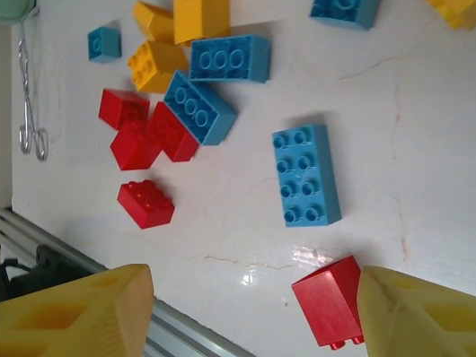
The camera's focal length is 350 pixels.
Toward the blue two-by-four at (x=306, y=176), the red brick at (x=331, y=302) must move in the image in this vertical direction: up.
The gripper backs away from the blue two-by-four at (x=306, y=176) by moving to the left.
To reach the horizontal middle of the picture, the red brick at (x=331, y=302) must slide left.
